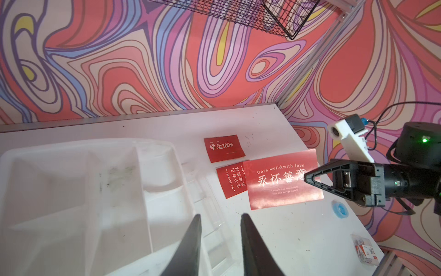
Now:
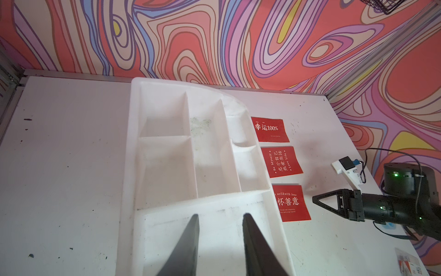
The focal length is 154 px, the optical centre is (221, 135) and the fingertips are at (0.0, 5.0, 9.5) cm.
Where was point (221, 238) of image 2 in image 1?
out of view
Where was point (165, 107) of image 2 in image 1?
[69, 169]
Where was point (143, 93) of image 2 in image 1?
[24, 164]
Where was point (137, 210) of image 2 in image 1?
out of view
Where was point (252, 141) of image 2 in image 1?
[180, 180]
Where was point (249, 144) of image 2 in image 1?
[179, 183]
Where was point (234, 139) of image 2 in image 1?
[159, 183]
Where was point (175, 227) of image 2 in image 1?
out of view
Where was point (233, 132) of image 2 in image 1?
[161, 174]
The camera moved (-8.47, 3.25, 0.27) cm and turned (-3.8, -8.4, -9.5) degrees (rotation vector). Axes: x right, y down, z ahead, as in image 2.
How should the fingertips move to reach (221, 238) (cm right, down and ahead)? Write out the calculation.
Match in image 1: out of view, so can't triangulate
Depth ≈ 18.3 cm
Right of the camera ≈ 0.1 cm
Down from the camera ≈ 11.4 cm
Offset = (right, down, depth) − fingertips = (0.1, 11.4, 18.3) − (0.0, 5.0, 9.5) = (0.1, 6.4, 8.8) cm
Between the fingers? no
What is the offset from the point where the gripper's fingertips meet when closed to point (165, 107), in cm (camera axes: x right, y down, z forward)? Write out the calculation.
Match in image 1: (69, 169)
Lens distortion: small
Corrected for the turn = (69, 169) rotated by (3.8, 8.4, 9.5) degrees = (107, 135)
Disparity in x = 107 − 165 = -58 px
Pixels from centre = 107 − 221 = -114 px
Depth = (focal length × move right − pixels from centre × move ahead) ÷ disparity = (154 × (-8.47) − (-114) × 0.27) ÷ (-58) = (-1304.38 − (-30.78)) ÷ (-58) = -1273.6 ÷ (-58) = 22.0 cm
Right of the camera ≈ -7.9 cm
Down from the camera ≈ -3.7 cm
Offset = (right, down, depth) − fingertips = (-7.9, -3.7, 22.0) − (0.0, 5.0, 9.5) = (-7.9, -8.7, 12.5) cm
Between the fingers? no
